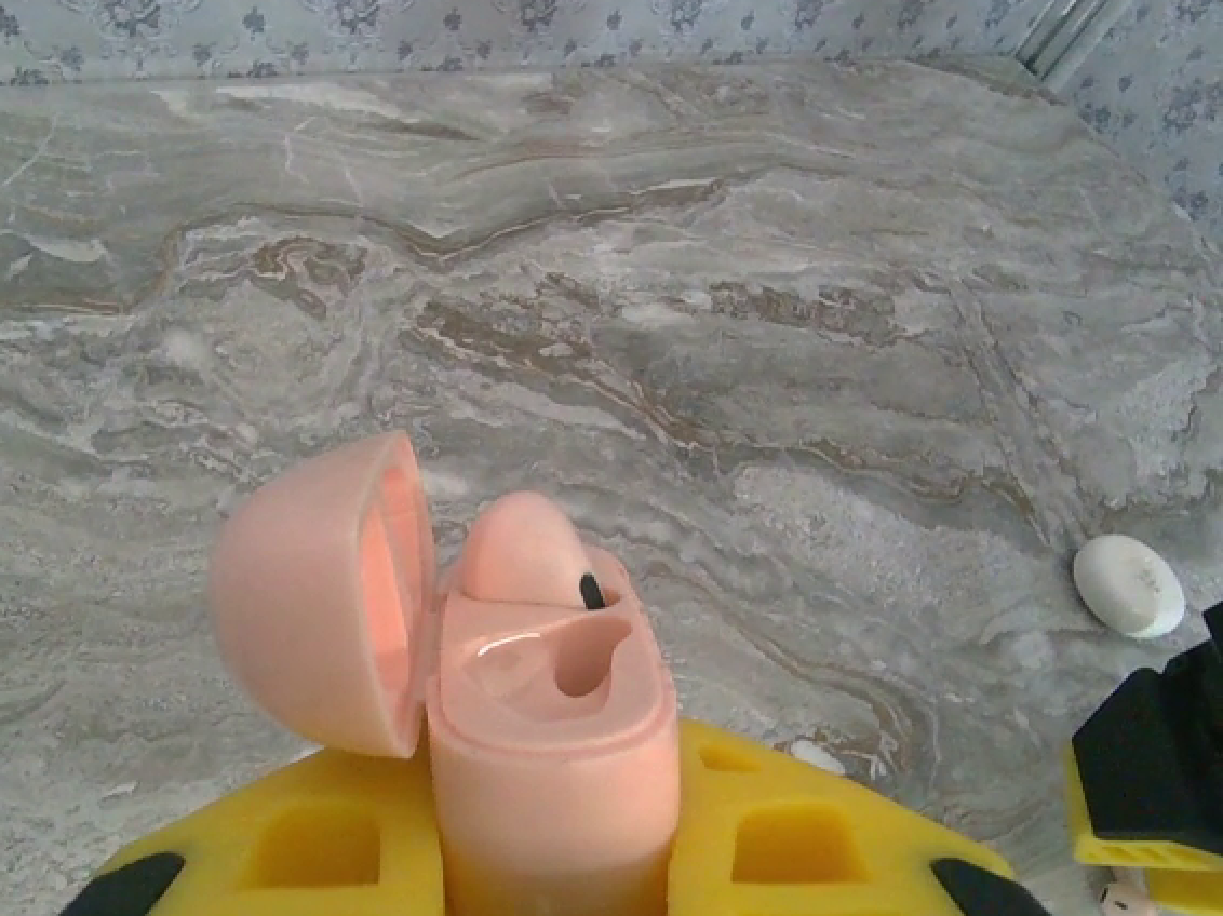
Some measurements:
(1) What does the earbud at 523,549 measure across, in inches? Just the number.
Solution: 0.5
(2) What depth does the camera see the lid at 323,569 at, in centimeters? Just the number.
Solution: 6.5
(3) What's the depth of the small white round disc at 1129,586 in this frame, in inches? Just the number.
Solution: 15.0
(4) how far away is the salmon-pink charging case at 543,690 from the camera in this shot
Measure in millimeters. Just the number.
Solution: 71
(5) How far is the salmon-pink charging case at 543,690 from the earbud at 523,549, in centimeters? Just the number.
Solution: 1.6
